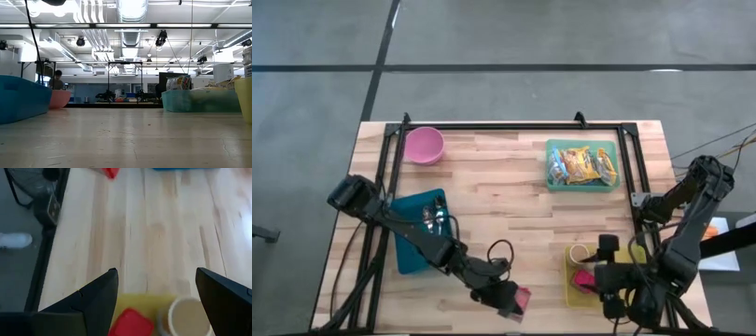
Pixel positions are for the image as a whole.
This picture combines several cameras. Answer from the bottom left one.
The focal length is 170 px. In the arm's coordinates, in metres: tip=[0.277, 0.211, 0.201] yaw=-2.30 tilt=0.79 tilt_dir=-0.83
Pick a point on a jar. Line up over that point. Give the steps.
Jar: at (188, 319)
Where the gripper would land: (140, 305)
Gap right in the picture ≈ 0.054 m
Gap up in the picture ≈ -0.023 m
Picture right, in the arm's axes = (cos(yaw), sin(yaw)) = (cos(-2.30), sin(-2.30)) = (-0.666, -0.746)
Picture up, in the arm's axes = (-sin(yaw), cos(yaw)) = (0.746, -0.666)
Move = gap right * picture right + gap up * picture up = 0.054 * (-0.666, -0.746) + (-0.023) * (0.746, -0.666) = (-0.053, -0.025) m
Target = tip + move = (0.277, 0.211) + (-0.053, -0.025) = (0.224, 0.186) m
Length of the move = sqrt((-0.053)^2 + (-0.025)^2) = 0.059 m
Already lined up (within 0.02 m)? 0.059 >= 0.02, so no
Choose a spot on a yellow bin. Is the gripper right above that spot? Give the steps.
Yellow bin: at (146, 298)
Where the gripper would land: (140, 305)
Gap right in the picture ≈ 0.011 m
Gap up in the picture ≈ 0.013 m
Picture right, in the arm's axes = (cos(yaw), sin(yaw)) = (cos(-2.30), sin(-2.30)) = (-0.666, -0.746)
Picture up, in the arm's axes = (-sin(yaw), cos(yaw)) = (0.746, -0.666)
Move = gap right * picture right + gap up * picture up = 0.011 * (-0.666, -0.746) + 0.013 * (0.746, -0.666) = (0.002, -0.017) m
Target = tip + move = (0.277, 0.211) + (0.002, -0.017) = (0.279, 0.194) m
Length of the move = sqrt(0.002^2 + (-0.017)^2) = 0.017 m
Lined up (within 0.02 m)? 0.017 < 0.02, so yes
